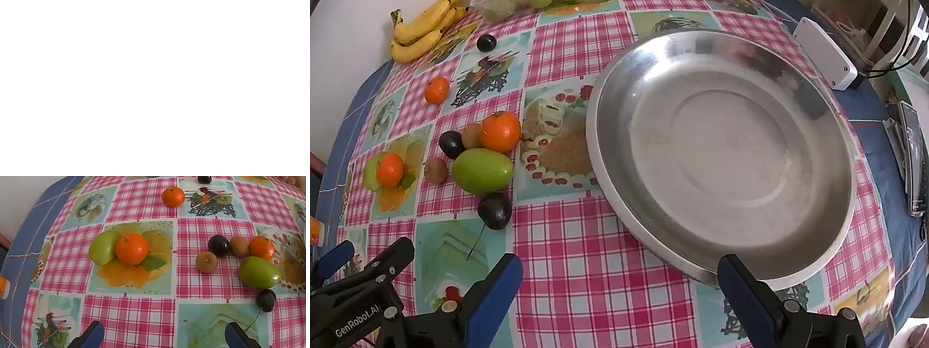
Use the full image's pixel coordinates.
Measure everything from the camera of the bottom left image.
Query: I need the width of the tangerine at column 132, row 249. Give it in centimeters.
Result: 4.1 cm.
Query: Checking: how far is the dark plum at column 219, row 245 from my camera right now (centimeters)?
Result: 16.2 cm.
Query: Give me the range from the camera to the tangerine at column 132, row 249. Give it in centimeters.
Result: 16.4 cm.
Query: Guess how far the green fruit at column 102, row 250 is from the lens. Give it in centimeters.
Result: 17.0 cm.
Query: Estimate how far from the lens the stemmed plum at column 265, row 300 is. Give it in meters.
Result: 0.136 m.
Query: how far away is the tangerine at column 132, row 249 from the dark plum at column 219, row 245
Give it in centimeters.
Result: 10.3 cm.
